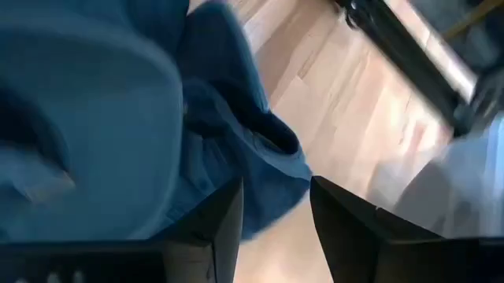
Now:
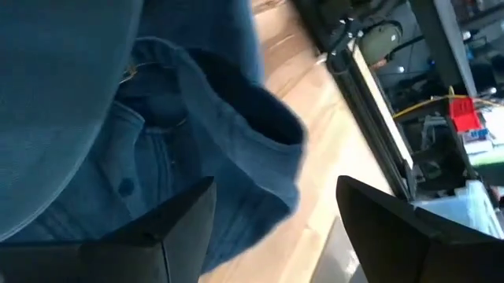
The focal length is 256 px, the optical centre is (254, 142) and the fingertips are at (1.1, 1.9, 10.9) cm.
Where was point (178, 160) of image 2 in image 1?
[231, 160]
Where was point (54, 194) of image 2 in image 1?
[167, 199]
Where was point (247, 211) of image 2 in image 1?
[286, 184]
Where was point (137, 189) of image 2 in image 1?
[210, 185]
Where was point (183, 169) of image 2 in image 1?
[237, 164]
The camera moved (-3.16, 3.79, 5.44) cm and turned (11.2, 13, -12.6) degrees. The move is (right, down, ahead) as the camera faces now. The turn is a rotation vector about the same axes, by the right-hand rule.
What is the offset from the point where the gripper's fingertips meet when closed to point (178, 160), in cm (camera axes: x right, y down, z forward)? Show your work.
Same point in image 1: (231, 160)
Lens distortion: small
Without the rotation = (231, 160) rotated by (-11.2, -13, 12.6) degrees = (159, 201)
Parallax in y = 201 - 160 = 41 px
Pixels from centre = 201 - 142 = 59 px
Depth = (focal length * move down - pixels from centre * move ahead) / parallax = (256 * 3.79 - 59 * 5.44) / 41 = (970.24 - 320.96) / 41 = 649.28 / 41 = 15.8 cm
Right of the camera = (x - centre x) * depth / focal length = (178 - 254) * 15.8 / 256 = -4.7 cm
Down from the camera = (y - centre y) * depth / focal length = (160 - 142) * 15.8 / 256 = 1.1 cm
From the fingertips = (right, down, depth) - fingertips = (-4.7, 1.1, 15.8) - (1.1, 1.9, 10.9) = (-5.8, -0.8, 4.9) cm
Is that point where the fingertips would close? no
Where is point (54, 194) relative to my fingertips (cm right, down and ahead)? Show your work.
Same point in image 1: (167, 199)
Lens distortion: small
Without the rotation = (167, 199) rotated by (-11.2, -13, 12.6) degrees = (68, 233)
Parallax in y = 233 - 194 = 39 px
Pixels from centre = 233 - 142 = 91 px
Depth = (focal length * move down - pixels from centre * move ahead) / parallax = (256 * 3.79 - 91 * 5.44) / 39 = (970.24 - 495.04) / 39 = 475.2 / 39 = 12.2 cm
Right of the camera = (x - centre x) * depth / focal length = (54 - 254) * 12.2 / 256 = -9.5 cm
Down from the camera = (y - centre y) * depth / focal length = (194 - 142) * 12.2 / 256 = 2.5 cm
From the fingertips = (right, down, depth) - fingertips = (-9.5, 2.5, 12.2) - (1.1, 1.9, 10.9) = (-10.6, 0.6, 1.3) cm
Is that point where the fingertips would close? no
